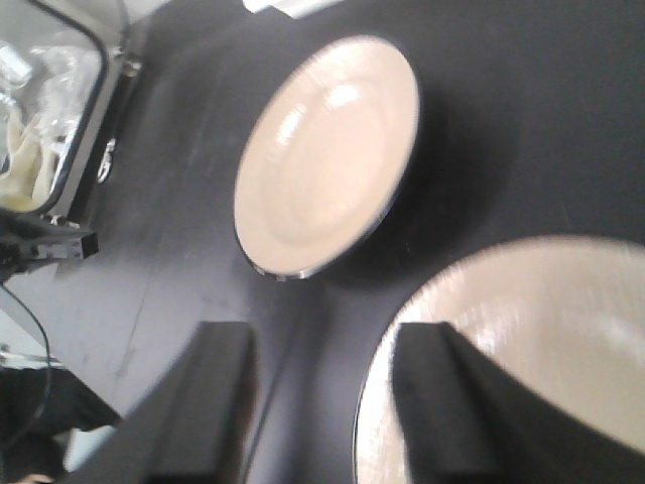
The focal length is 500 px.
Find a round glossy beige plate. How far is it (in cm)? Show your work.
Position in the image: (324, 163)
Edge pixels: (269, 272), (384, 40)
Size in the image = √((384 - 269)² + (272 - 40)²) = 259 px
True size ≈ 20.0 cm
Distance from the camera = focal length × true size / size in the image = 500 × 20.0 / 259 = 38.6 cm
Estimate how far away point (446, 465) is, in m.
0.07
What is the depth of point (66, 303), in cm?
87.9
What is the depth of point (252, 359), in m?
0.10
